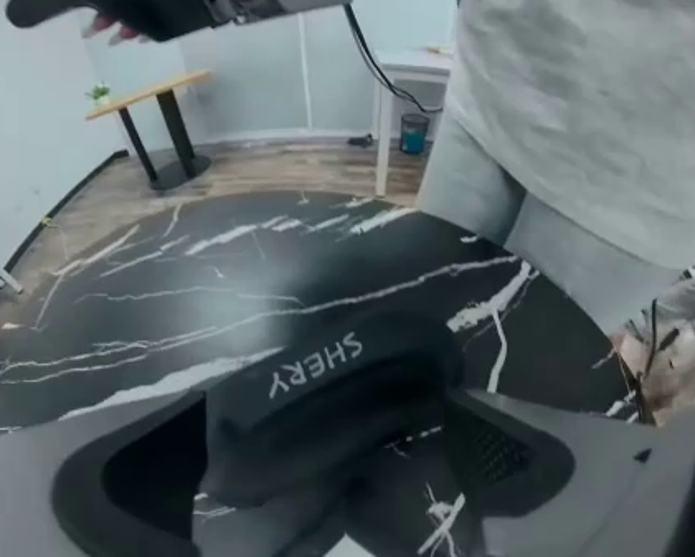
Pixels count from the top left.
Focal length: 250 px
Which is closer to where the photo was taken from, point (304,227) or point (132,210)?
point (304,227)

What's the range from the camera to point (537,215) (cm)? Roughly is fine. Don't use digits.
twenty-two centimetres

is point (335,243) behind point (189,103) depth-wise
no

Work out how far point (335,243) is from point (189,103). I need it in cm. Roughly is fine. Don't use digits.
two hundred fifty centimetres

